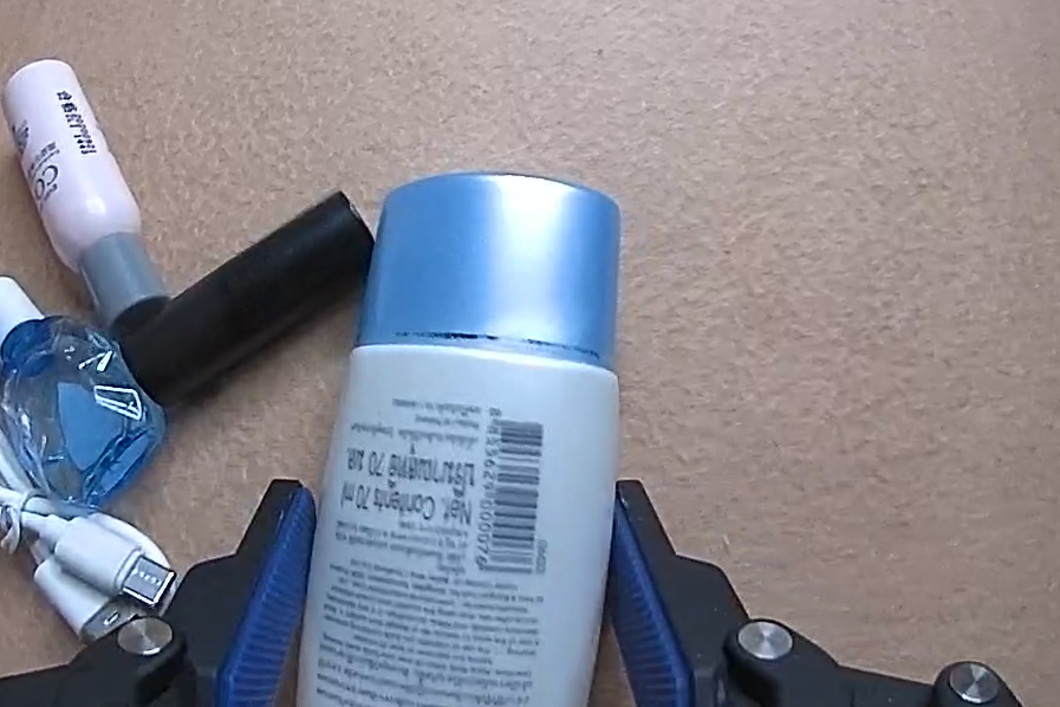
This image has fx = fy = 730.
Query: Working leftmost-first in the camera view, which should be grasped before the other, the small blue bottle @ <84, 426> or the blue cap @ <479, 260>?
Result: the small blue bottle
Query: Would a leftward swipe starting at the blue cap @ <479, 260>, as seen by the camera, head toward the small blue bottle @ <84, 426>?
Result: yes
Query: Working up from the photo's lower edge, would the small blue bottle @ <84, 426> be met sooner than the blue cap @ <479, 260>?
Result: yes
